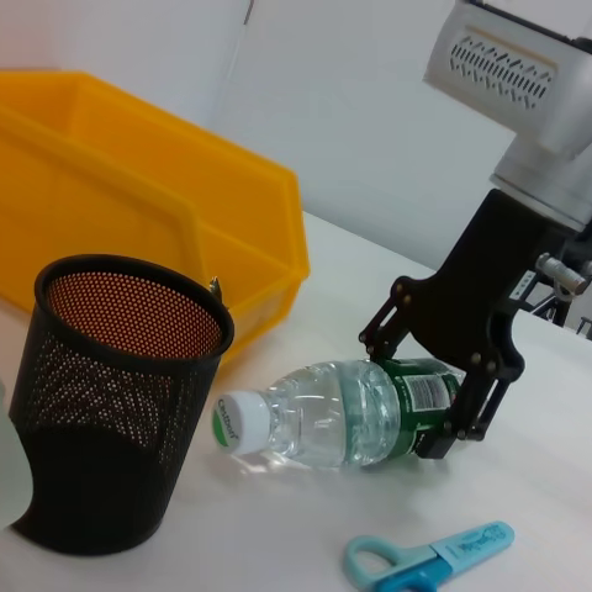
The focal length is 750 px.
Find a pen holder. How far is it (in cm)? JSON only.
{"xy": [128, 339], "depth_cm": 35.4}
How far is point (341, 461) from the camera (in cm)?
42.0
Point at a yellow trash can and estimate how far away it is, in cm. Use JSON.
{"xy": [61, 165], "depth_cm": 41.4}
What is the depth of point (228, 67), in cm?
82.4
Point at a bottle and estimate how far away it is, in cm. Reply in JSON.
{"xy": [334, 413], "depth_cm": 40.8}
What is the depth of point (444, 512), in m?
0.433
